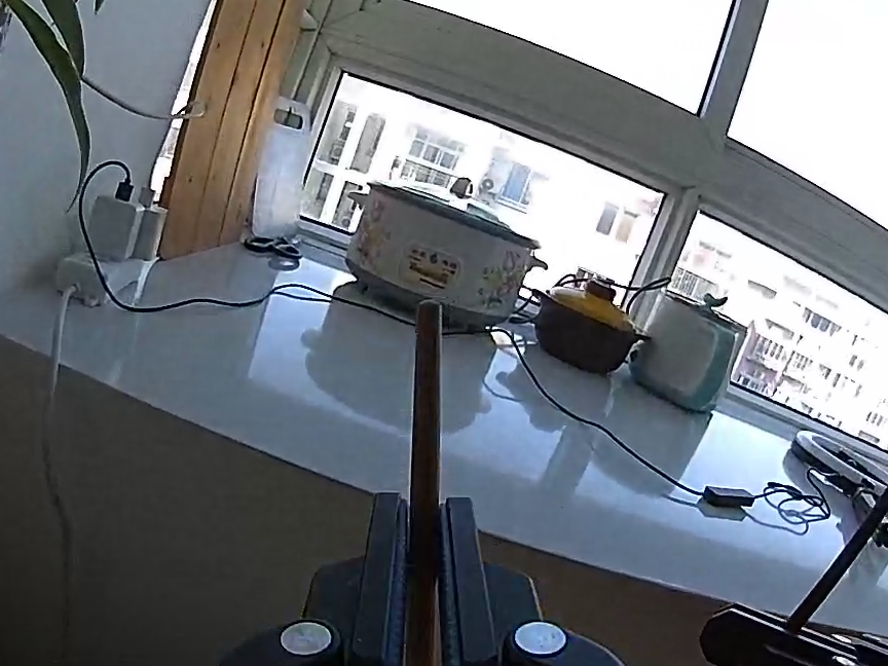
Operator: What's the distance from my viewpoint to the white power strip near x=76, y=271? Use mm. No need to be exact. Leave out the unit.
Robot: 482
